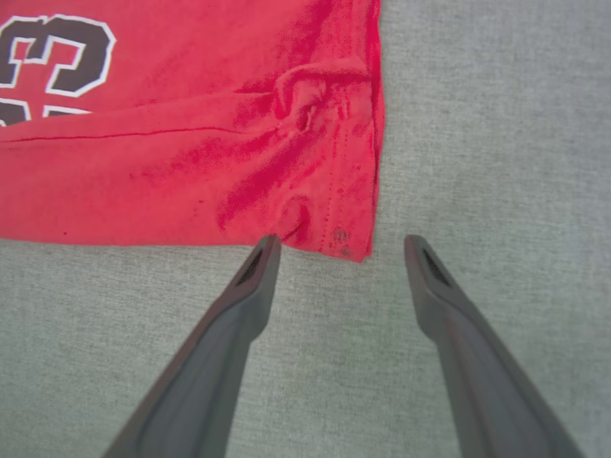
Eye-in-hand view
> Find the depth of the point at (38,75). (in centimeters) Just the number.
17.3
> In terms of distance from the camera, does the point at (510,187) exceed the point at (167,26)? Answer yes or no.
no
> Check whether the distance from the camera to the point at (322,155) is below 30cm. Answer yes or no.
yes
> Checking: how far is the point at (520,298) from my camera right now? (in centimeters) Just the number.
12.4
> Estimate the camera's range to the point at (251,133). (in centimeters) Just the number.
14.0
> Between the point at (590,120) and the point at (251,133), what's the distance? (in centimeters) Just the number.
15.2
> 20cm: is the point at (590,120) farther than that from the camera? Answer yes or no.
no
